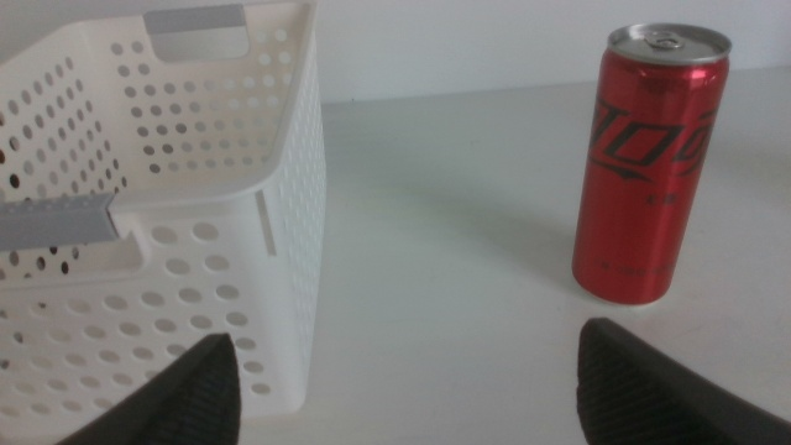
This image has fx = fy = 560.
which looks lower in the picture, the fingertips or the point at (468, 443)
The point at (468, 443)

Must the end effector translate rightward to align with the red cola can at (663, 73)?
Yes

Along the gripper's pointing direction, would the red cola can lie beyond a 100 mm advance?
Yes

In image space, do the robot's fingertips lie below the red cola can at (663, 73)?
Yes

